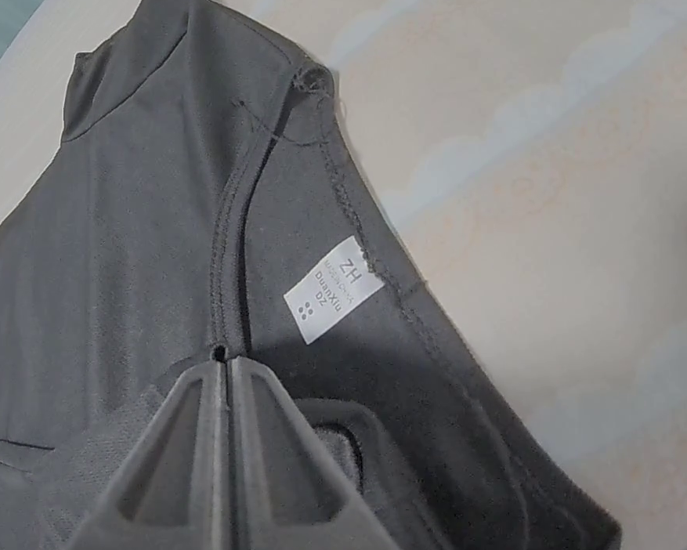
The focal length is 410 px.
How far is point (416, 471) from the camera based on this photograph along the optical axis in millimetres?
103

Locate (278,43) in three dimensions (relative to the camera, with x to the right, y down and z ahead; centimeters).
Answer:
(-2.6, -10.7, 16.9)

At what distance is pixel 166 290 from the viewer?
164 millimetres

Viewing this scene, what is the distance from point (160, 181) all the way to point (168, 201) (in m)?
0.02

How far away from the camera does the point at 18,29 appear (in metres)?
1.12

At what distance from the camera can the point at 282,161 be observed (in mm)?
155

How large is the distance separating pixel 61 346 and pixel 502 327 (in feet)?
0.70

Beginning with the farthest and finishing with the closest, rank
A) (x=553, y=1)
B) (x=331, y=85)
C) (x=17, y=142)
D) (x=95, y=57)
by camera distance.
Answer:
(x=17, y=142)
(x=95, y=57)
(x=331, y=85)
(x=553, y=1)

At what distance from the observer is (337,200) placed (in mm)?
139

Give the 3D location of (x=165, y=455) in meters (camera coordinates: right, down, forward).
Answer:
(-0.028, 0.032, 0.064)

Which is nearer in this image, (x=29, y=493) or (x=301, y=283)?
(x=301, y=283)

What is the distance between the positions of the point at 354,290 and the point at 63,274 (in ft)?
0.64

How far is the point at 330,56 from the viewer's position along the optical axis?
0.518 feet

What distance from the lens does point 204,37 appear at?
18.9 centimetres

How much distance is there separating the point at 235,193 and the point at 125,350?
8.6 centimetres

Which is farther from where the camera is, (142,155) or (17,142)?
(17,142)

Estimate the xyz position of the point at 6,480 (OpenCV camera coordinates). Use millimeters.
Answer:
(-182, 138, 184)

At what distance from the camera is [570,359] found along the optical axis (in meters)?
0.10

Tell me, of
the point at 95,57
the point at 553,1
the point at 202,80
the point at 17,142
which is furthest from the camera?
the point at 17,142

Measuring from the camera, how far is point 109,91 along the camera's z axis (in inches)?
9.31

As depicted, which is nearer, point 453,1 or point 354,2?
point 453,1

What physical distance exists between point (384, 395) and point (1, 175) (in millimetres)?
528
